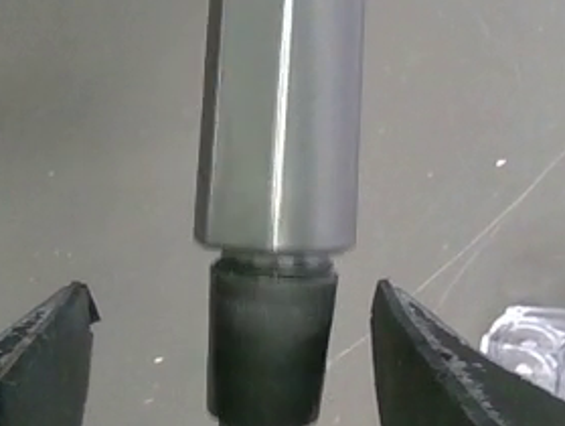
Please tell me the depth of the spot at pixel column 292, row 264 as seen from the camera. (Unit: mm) 126
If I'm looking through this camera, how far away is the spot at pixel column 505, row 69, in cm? 41.5
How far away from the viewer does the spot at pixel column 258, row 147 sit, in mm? 122
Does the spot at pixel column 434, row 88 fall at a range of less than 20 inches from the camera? Yes.
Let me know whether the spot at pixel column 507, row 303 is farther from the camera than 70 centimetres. No.
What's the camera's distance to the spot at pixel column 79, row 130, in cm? 28.3
